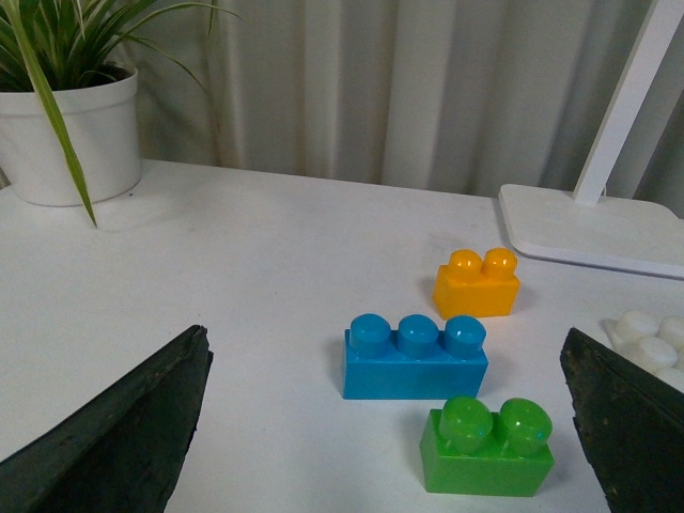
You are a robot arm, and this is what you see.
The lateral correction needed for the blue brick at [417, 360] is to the right.
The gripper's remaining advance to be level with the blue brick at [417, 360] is 0.132 metres.
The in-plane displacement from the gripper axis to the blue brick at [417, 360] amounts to 0.040 metres to the right and 0.130 metres down.
